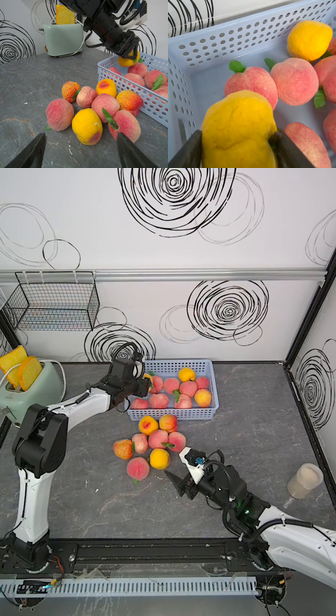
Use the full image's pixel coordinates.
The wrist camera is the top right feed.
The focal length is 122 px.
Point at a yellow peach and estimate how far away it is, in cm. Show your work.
Location: (235, 112)
Edge pixels: (202, 132), (275, 132)
Size in the image = 275 − 202 = 73 px
True size ≈ 4.9 cm
Distance = focal length × true size ÷ size in the image = 122 × 4.9 ÷ 73 = 8.2 cm
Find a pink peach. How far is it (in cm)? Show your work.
Location: (251, 84)
Edge pixels: (229, 78), (277, 91)
Size in the image = √((277 − 229)² + (91 − 78)²) = 50 px
True size ≈ 6.5 cm
Distance = focal length × true size ÷ size in the image = 122 × 6.5 ÷ 50 = 15.9 cm
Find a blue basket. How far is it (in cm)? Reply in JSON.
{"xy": [216, 41], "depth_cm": 18.9}
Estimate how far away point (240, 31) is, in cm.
19.4
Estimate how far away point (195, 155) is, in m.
0.08
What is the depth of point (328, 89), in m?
0.17
